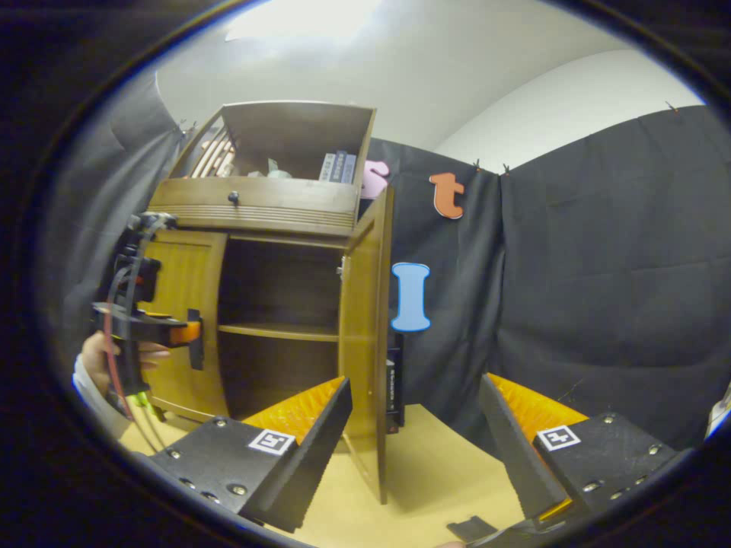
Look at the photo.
Depth comparison of the spot at pixel (432, 364) and the spot at pixel (234, 294): the farther is the spot at pixel (432, 364).
The spot at pixel (444, 346) has a depth from the camera of 35 inches.
In camera coordinates, the spot at pixel (564, 432) has a depth of 2 inches.
Judging by eye, the spot at pixel (412, 195) is 41 inches from the camera.
The camera's distance to the spot at pixel (464, 114) comes out to 72 inches.
